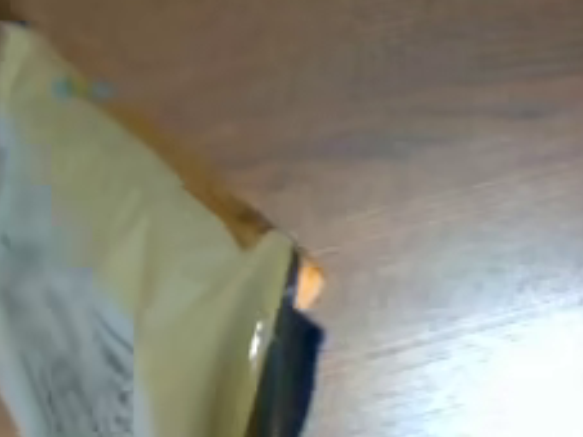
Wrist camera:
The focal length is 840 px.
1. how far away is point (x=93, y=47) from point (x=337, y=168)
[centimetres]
approx. 9.5 centimetres
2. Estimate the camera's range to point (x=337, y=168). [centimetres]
approx. 30.5 centimetres
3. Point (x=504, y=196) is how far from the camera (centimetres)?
approx. 32.0 centimetres
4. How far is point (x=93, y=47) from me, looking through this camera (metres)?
approx. 0.278 metres
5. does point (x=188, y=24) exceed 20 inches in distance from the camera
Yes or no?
no
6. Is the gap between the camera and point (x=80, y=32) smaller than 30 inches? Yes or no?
yes
